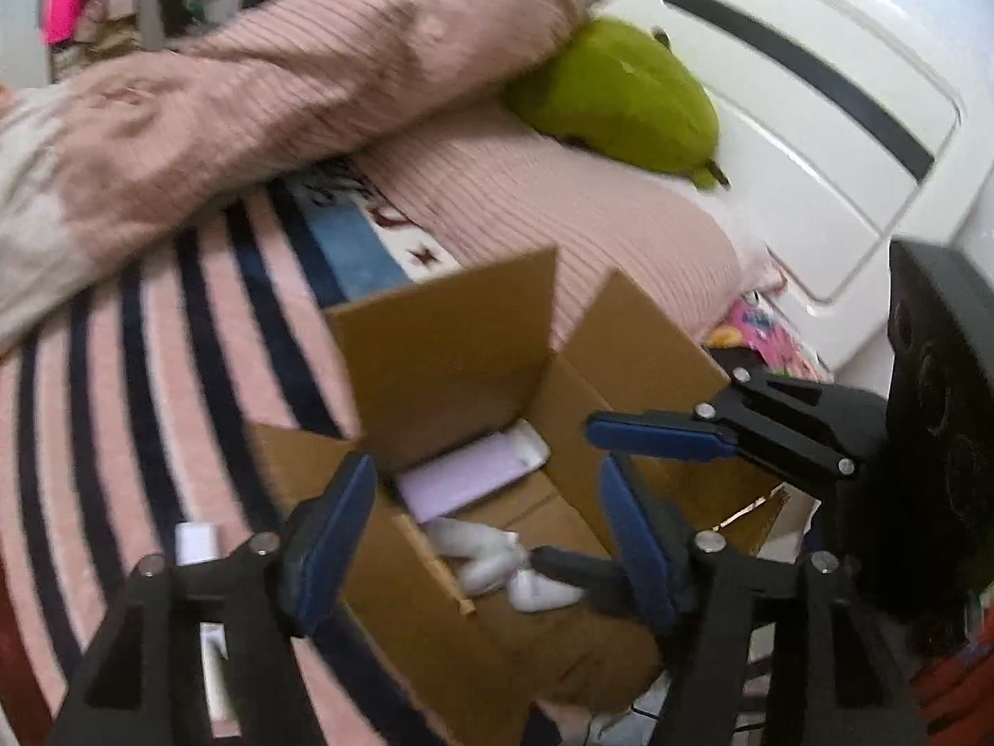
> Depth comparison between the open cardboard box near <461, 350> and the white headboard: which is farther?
The white headboard.
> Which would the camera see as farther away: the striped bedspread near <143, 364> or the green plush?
The green plush.
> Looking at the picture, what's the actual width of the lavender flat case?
Around 3.8 centimetres.
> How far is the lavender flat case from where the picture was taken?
Around 28.1 centimetres.
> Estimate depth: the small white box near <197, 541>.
Around 21.0 centimetres.
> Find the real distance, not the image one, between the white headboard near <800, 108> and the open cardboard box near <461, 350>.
Around 63.6 centimetres.
